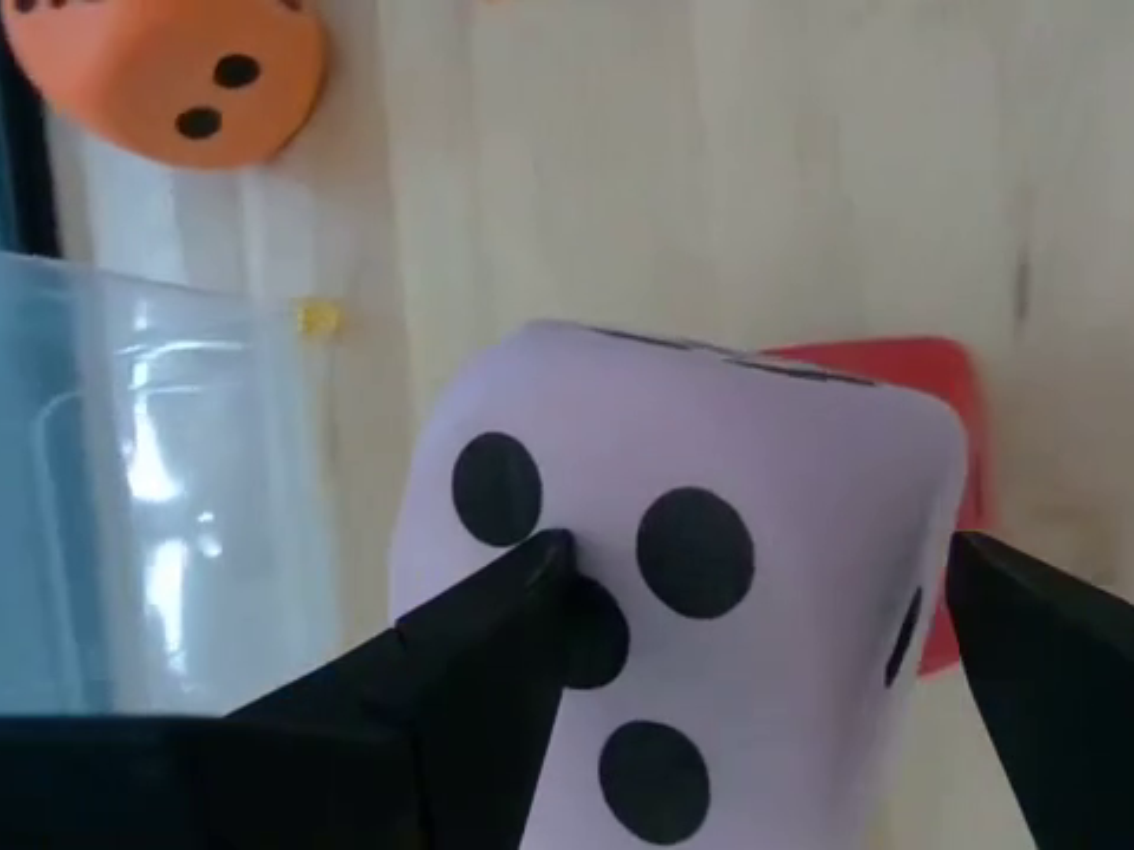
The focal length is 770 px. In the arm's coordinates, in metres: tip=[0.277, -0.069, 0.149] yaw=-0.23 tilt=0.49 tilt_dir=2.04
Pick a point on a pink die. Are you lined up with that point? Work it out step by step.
Pink die: at (681, 600)
Where the gripper would land: (752, 566)
Offset right in the image ≈ -0.007 m
Offset up in the image ≈ -0.004 m
Image right, in the arm's axes = (cos(yaw), sin(yaw)) = (cos(-0.23), sin(-0.23)) = (0.974, -0.228)
Image up, in the arm's axes = (-sin(yaw), cos(yaw)) = (0.228, 0.974)
Move = offset right * image right + offset up * image up = -0.007 * (0.974, -0.228) + (-0.004) * (0.228, 0.974) = (-0.008, -0.002) m
Target = tip + move = (0.277, -0.069) + (-0.008, -0.002) = (0.269, -0.071) m
Length of the move = sqrt((-0.008)^2 + (-0.002)^2) = 0.008 m
Lined up (within 0.02 m)? 0.008 < 0.02, so yes
